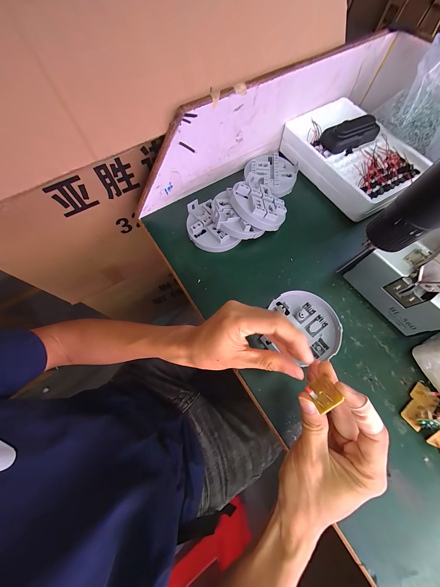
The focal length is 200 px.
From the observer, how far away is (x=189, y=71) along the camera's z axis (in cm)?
20.7

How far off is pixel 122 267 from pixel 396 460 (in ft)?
2.084

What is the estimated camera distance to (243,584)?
19.3cm

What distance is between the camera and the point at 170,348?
0.776 feet

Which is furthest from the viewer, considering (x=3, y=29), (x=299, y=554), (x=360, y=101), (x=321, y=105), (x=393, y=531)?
(x=360, y=101)

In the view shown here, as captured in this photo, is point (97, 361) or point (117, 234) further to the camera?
point (117, 234)

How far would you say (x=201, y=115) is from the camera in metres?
0.287

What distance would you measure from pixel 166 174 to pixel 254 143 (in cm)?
19.2

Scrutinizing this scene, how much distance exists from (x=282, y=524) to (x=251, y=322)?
0.622 ft

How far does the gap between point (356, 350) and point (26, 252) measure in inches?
24.24

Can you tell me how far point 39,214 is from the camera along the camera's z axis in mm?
351

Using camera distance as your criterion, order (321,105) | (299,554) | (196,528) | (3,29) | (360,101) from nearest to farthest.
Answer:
1. (299,554)
2. (3,29)
3. (196,528)
4. (321,105)
5. (360,101)

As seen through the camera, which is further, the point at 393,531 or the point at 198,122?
the point at 198,122

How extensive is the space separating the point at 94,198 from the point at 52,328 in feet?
0.804

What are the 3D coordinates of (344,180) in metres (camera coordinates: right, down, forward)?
(0.213, -0.195, 0.342)

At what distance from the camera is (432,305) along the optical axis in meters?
0.236

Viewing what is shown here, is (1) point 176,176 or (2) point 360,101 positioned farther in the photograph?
(2) point 360,101

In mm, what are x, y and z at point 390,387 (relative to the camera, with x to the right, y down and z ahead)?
(232, 127, 270)

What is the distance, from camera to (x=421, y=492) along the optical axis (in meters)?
0.231

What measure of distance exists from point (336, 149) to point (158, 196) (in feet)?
1.108

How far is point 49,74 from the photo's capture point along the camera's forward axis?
0.213m

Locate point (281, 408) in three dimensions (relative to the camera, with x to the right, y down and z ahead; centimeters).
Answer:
(8.5, 15.8, 27.2)

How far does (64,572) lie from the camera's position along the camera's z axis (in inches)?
6.11
